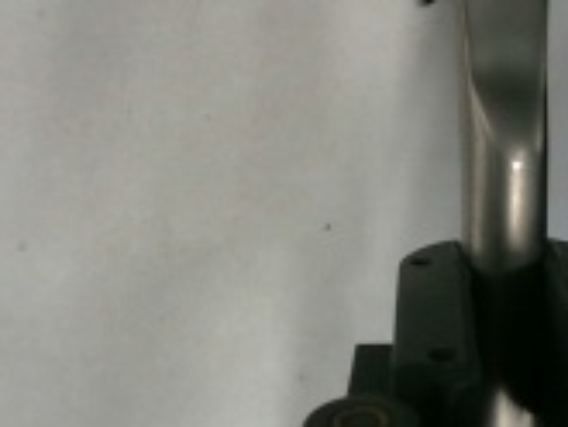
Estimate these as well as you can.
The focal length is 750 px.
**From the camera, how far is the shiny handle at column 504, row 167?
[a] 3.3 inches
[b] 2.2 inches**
[a]

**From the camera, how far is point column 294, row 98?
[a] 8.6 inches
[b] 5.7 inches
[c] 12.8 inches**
[b]

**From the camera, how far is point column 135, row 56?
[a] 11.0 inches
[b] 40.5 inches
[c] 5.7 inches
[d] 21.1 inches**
[c]

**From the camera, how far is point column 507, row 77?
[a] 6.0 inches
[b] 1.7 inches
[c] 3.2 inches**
[c]

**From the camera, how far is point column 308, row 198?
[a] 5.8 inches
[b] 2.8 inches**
[a]

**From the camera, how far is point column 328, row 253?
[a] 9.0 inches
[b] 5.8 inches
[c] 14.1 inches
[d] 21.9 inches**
[b]

